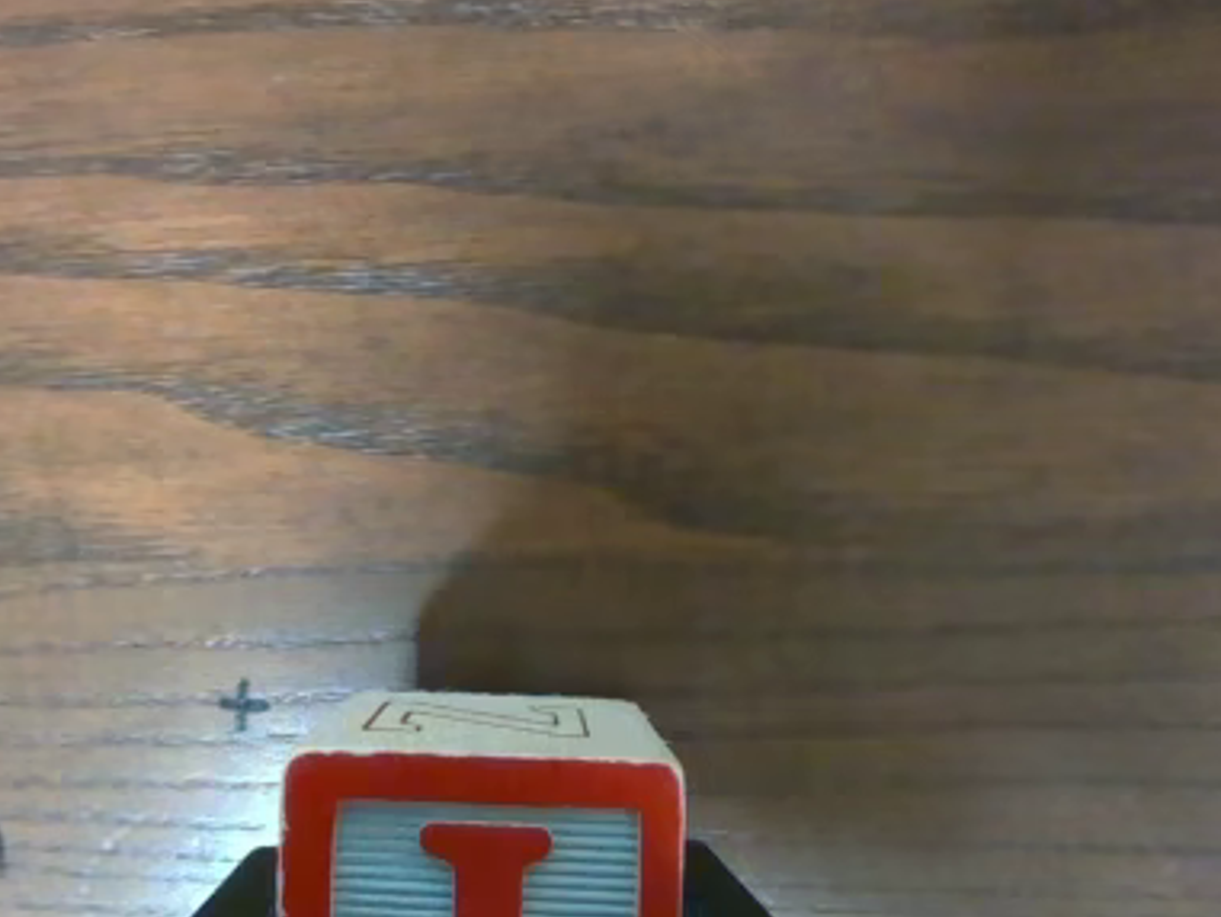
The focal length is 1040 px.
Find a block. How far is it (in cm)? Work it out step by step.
Position in the image: (482, 828)
Opposite edges: (279, 909), (676, 915)
Size in pixels = √((676 - 279)² + (915 - 909)²) = 397 px
Real size ≈ 2.9 cm
Distance = focal length × real size / size in pixels = 1040 × 2.9 / 397 = 7.6 cm
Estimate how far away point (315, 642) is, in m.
0.12
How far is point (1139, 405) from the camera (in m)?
0.10
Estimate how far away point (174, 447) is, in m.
0.12
